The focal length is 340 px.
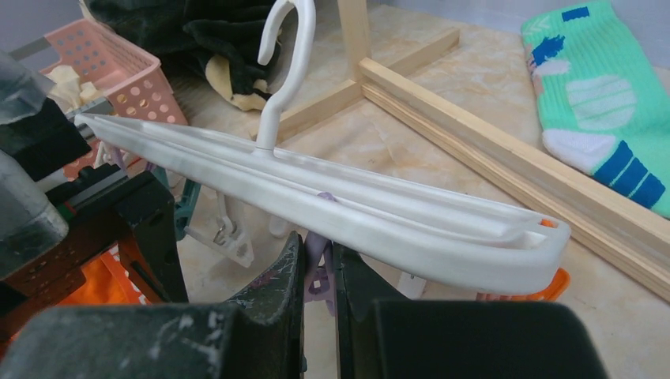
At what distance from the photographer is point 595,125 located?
0.273 metres

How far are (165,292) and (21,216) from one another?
0.339 feet

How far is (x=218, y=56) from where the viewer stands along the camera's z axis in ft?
1.301

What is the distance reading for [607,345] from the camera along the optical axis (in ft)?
0.611

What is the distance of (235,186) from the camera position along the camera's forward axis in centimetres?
14.9

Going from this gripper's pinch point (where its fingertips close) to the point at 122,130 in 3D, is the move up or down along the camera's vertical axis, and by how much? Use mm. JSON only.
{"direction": "up", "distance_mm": 59}

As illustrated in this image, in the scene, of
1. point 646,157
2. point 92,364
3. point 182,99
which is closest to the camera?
point 92,364

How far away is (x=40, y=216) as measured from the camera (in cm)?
8.3

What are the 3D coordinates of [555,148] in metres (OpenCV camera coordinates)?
(0.174, -0.035, 0.268)

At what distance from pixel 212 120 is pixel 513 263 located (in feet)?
1.277

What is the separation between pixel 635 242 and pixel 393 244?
18.5 cm

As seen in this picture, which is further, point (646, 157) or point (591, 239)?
point (646, 157)

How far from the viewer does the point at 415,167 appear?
0.299 metres

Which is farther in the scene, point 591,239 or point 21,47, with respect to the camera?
point 21,47

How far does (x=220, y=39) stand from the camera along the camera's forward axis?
0.372 m

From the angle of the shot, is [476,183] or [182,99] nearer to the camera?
[476,183]

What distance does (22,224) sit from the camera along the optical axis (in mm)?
81

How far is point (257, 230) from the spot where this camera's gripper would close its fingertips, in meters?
0.150

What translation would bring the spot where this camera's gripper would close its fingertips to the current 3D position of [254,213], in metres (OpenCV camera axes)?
(-0.067, -0.001, 0.150)

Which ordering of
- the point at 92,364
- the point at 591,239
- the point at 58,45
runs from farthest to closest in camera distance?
1. the point at 58,45
2. the point at 591,239
3. the point at 92,364

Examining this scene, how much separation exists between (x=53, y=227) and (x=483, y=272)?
11.4 centimetres

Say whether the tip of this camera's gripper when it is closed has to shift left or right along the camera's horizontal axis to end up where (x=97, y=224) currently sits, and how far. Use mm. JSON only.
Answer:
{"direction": "left", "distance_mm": 96}

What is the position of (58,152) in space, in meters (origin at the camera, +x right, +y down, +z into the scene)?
(-0.087, -0.012, 0.106)

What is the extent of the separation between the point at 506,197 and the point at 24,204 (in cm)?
27.4

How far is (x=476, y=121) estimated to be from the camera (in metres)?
0.261

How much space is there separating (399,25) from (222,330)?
526 mm

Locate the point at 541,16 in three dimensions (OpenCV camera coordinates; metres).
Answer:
(0.233, -0.199, 0.382)
